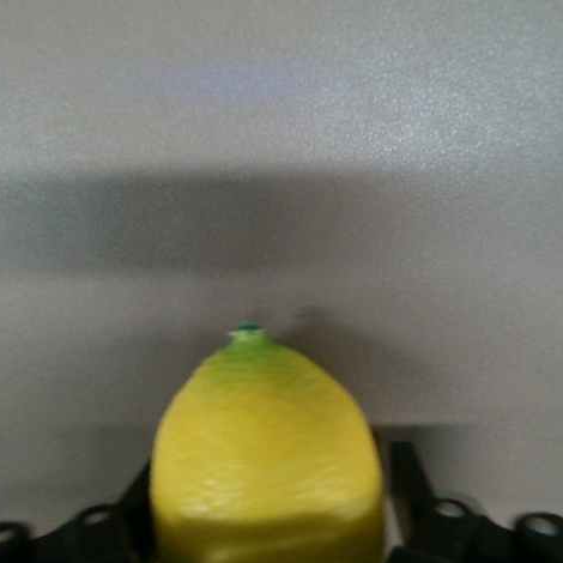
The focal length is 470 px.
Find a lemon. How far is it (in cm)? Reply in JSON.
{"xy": [265, 476], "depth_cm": 10.0}
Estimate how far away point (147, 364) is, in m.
0.15
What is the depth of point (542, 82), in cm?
12.1
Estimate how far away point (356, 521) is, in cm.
10.3
